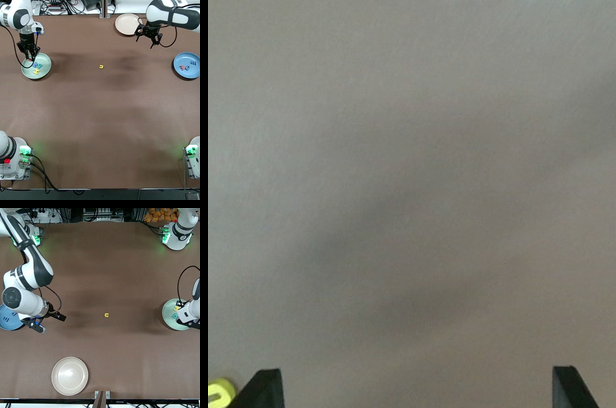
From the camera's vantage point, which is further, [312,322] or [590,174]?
[312,322]

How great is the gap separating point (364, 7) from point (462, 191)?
5.04 inches

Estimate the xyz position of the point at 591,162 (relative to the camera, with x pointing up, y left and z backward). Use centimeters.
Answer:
(2.7, -11.5, -28.3)

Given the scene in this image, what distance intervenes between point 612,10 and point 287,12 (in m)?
0.193

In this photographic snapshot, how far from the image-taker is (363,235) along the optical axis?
323 millimetres

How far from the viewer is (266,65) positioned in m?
0.295

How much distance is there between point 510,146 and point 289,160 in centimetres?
14.6

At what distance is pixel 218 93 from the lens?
0.305m

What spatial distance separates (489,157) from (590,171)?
0.216 ft

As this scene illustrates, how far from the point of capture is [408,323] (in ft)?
1.117

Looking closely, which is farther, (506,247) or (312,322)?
(312,322)

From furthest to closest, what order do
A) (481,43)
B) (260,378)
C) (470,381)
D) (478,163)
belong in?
(470,381), (478,163), (481,43), (260,378)

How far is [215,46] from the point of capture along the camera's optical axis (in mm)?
296

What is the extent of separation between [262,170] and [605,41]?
0.768 feet

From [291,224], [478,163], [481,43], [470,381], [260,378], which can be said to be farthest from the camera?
[470,381]

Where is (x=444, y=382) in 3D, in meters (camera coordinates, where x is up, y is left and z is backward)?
(-0.139, -0.026, -0.353)

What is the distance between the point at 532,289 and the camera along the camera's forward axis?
1.040 feet

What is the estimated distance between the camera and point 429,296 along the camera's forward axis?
33.1 cm

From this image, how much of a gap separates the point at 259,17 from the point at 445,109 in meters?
0.126

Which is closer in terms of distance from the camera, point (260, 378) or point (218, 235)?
point (260, 378)

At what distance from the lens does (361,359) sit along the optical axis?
0.357 m

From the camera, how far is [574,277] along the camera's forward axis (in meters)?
0.310

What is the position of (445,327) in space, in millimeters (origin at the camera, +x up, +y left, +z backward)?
(-91, -25, -337)
